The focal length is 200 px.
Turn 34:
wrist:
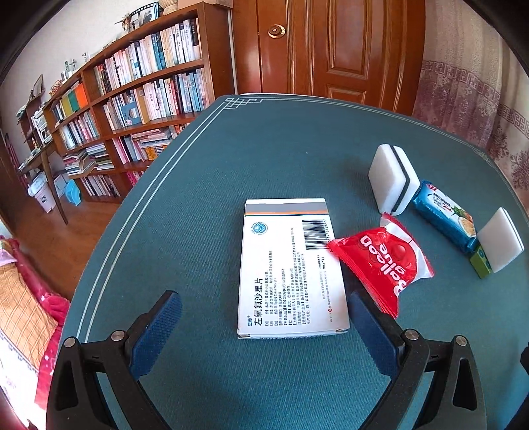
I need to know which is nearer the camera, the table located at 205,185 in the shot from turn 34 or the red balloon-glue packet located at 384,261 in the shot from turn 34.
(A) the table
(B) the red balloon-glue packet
(B)
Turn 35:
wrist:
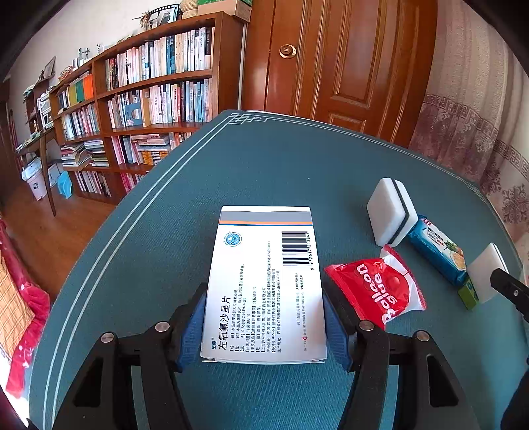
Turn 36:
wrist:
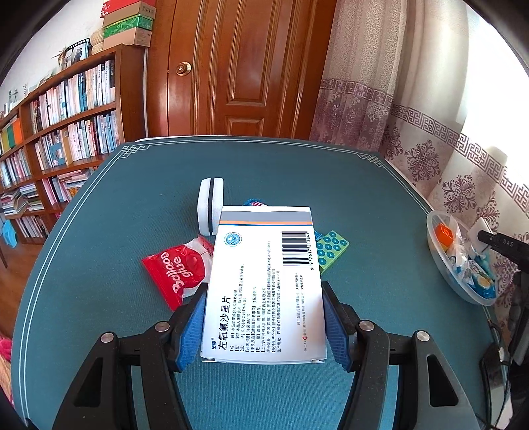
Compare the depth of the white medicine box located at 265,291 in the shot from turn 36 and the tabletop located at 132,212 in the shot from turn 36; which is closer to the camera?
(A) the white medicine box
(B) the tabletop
(A)
